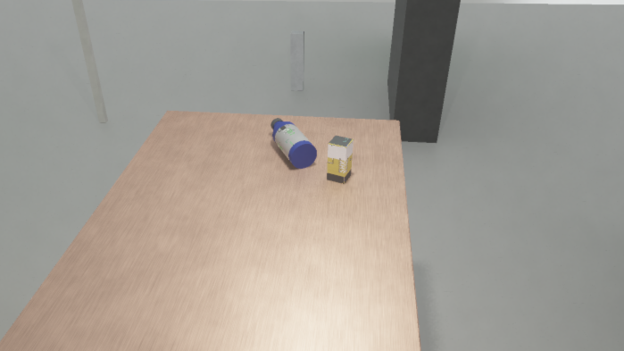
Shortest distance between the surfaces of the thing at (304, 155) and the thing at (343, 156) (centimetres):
4.1
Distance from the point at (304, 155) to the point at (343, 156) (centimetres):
9.8
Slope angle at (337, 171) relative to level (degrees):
90
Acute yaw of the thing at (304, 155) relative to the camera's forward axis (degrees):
24
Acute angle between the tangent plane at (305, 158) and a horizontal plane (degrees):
90
